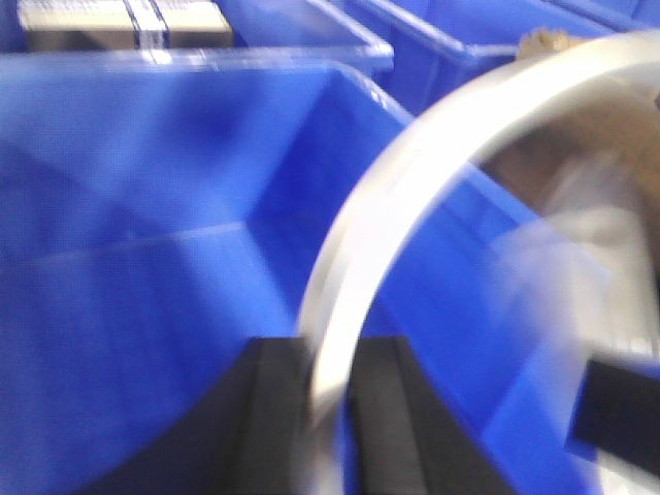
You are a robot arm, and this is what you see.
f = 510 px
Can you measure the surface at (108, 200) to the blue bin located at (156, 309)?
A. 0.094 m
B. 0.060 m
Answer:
A
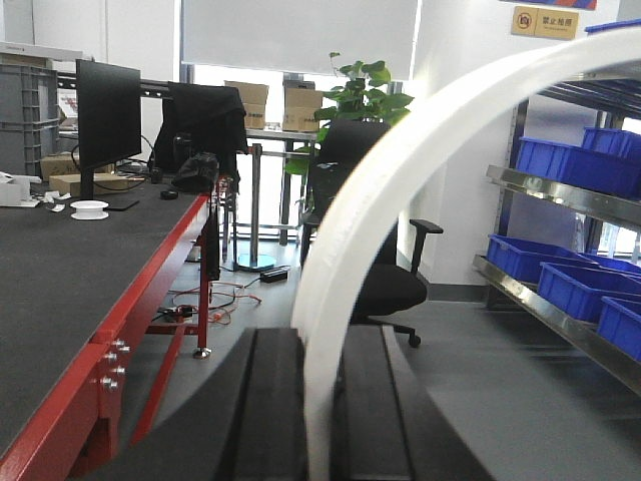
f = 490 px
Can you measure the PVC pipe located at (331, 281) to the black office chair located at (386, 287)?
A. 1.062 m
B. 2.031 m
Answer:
B
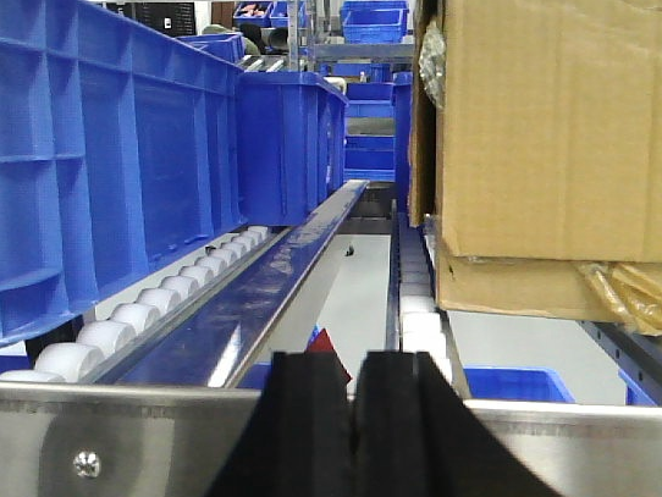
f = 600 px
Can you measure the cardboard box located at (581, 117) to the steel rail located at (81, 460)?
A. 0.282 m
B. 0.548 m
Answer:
A
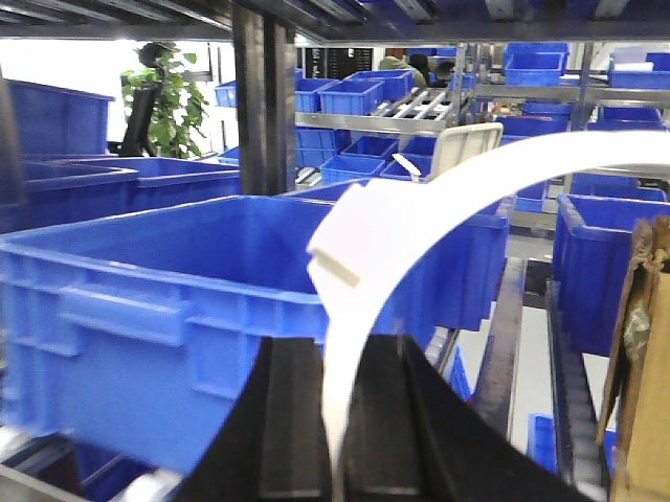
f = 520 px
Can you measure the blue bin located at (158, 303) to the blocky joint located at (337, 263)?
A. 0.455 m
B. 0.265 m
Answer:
B
